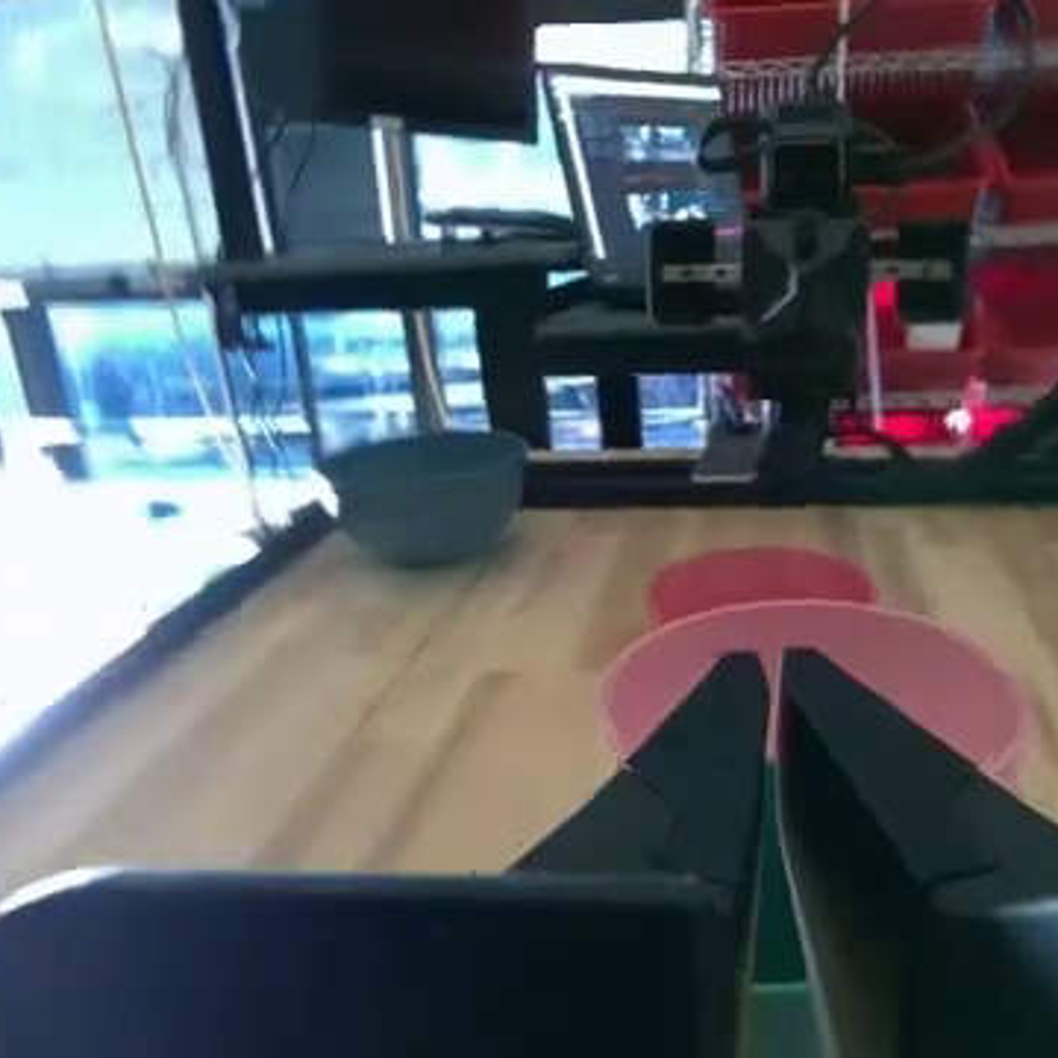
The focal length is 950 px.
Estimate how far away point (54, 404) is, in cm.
290.0
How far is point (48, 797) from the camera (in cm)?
41.4
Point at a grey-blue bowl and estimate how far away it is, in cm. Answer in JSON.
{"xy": [424, 486], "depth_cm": 63.3}
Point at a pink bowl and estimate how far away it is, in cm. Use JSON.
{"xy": [745, 574], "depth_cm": 55.1}
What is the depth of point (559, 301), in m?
1.178
